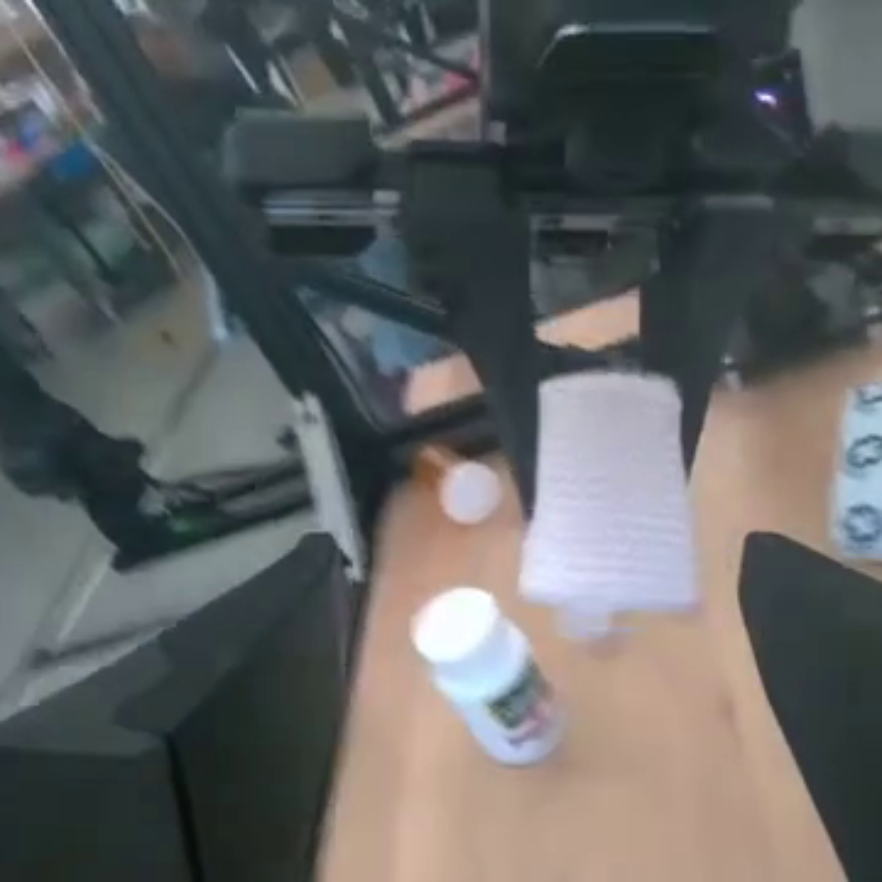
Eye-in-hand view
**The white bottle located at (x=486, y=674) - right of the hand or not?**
no

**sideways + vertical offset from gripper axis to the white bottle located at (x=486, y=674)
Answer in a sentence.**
The in-plane displacement from the gripper axis to the white bottle located at (x=486, y=674) amounts to 13 mm left and 188 mm down.

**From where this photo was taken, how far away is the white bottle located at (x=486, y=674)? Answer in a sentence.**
The estimated depth of the white bottle located at (x=486, y=674) from the camera is 387 mm.

